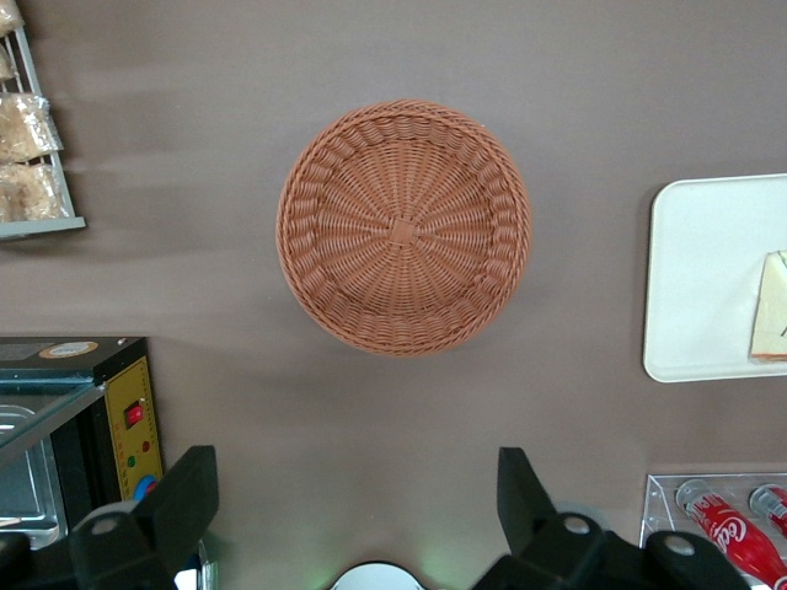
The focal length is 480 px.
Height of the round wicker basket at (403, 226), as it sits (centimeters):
6
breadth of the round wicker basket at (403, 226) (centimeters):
29
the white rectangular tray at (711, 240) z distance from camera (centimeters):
60
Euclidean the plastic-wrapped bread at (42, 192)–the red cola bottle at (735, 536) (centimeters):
94
